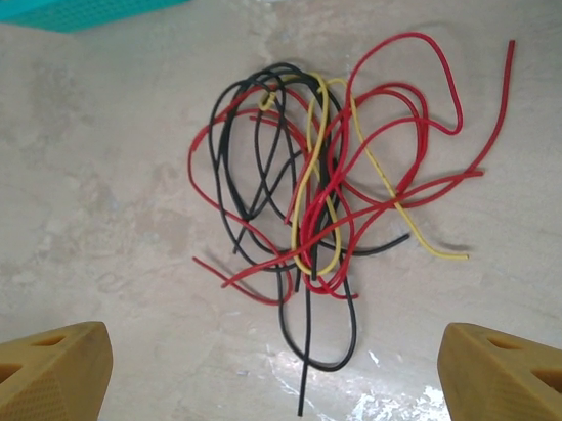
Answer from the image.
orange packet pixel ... no orange packet visible
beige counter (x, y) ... (71,158)
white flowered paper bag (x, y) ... white flowered paper bag not found
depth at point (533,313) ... 0.235 m
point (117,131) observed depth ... 0.403 m
